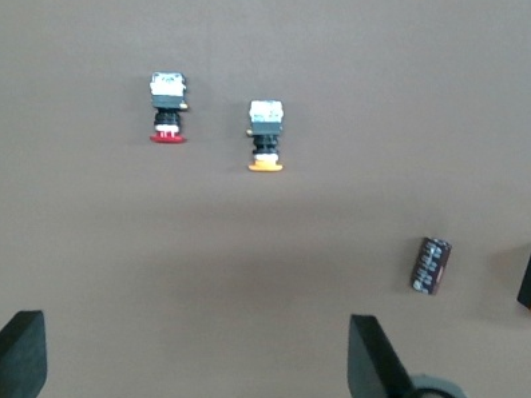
Q1. Does the direction the gripper faces take it within 40 millimetres of the red-capped button seen at x=166, y=108? Write 1 for yes and 0 for no.
A1. 0

Q2. Is the red-capped button seen at x=166, y=108 still farther away than 200 millimetres along the line the tool tip is pointing? Write 1 for yes and 0 for no.
A2. 1

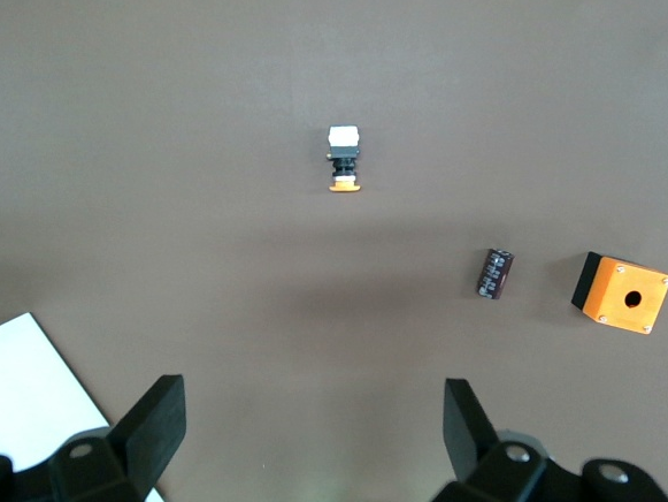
Q3. Is the yellow-capped button still farther away than 800 millimetres along the line the tool tip is pointing? Write 1 for yes and 0 for no.
A3. 0

